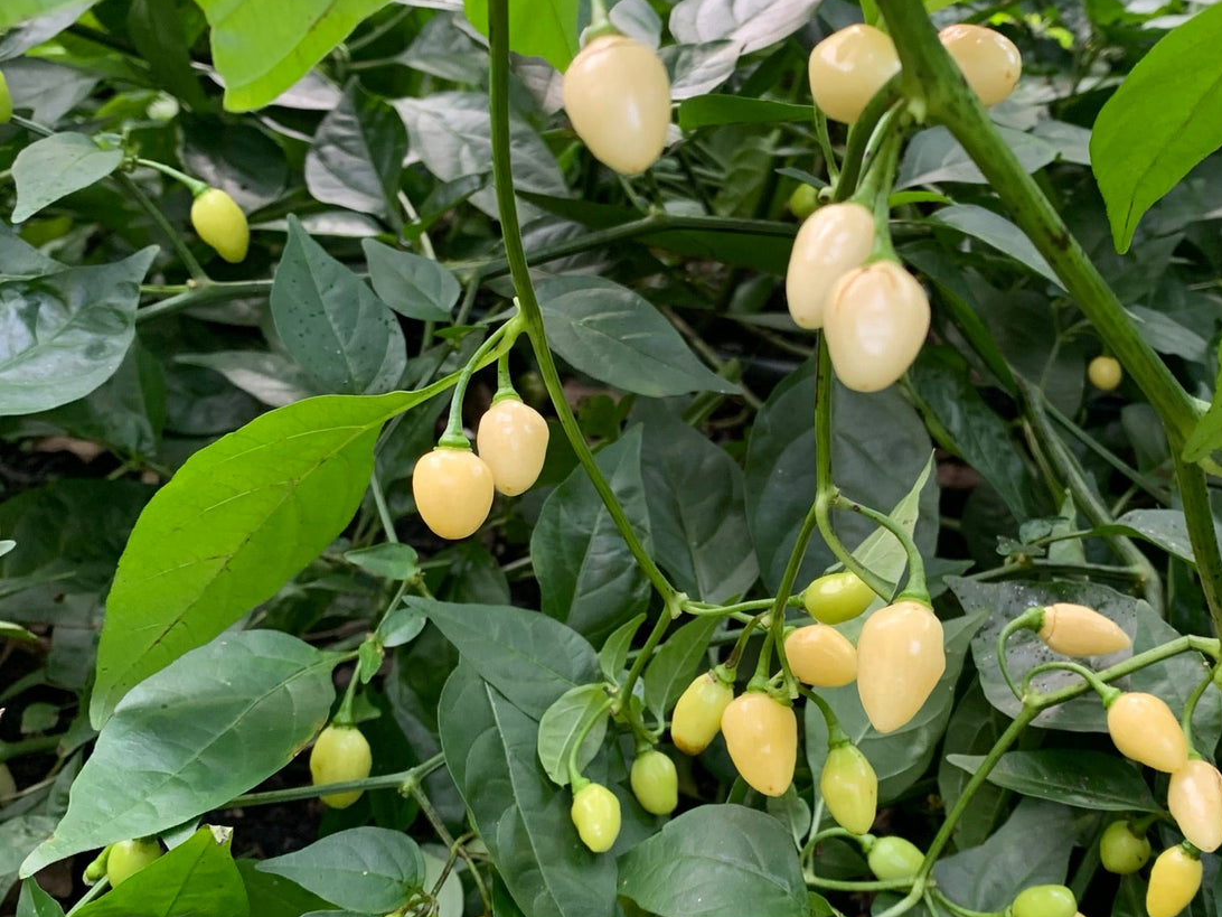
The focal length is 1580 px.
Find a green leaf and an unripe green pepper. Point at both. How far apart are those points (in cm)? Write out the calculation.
Green leaf: pixel (527, 824), depth ≈ 28.3 cm
Unripe green pepper: pixel (848, 788), depth ≈ 27.7 cm
Offset in the image plane ≈ 5.7 cm
Depth offset = 28.3 - 27.7 = 0.6 cm
Distance = sqrt(offset in the image plane^2 + depth offset^2) = sqrt(5.7^2 + 0.6^2) = 5.7 cm
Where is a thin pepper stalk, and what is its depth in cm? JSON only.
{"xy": [522, 268], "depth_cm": 23.9}
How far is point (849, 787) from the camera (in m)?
0.28
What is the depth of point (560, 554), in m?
0.32
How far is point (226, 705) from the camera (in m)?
0.29
